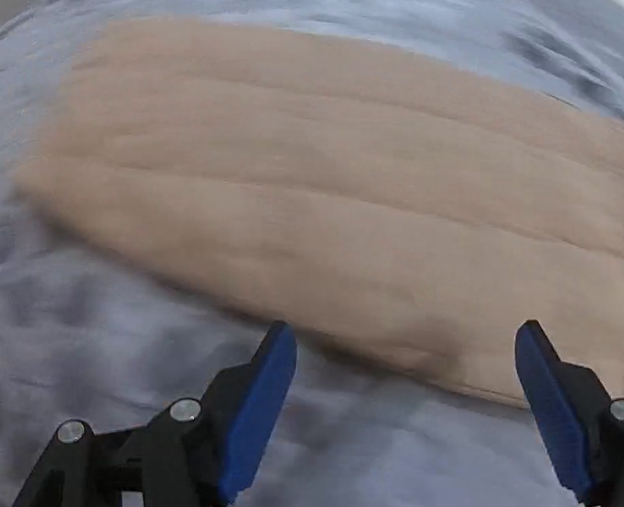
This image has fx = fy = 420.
Compute the depth of point (425, 297) in camera coordinates. Give it in inches. No need to be exact.
Answer:
6 inches.
From this vantage point, how far off is point (423, 468)? Give it in inches. No need to be exact.
Answer:
6 inches.
For this image, determine the depth of point (374, 97). Give it in inches. No need to be exact.
Answer:
8 inches.
Find the depth of point (54, 194). Give it in inches. No need to be exact.
Answer:
7 inches.
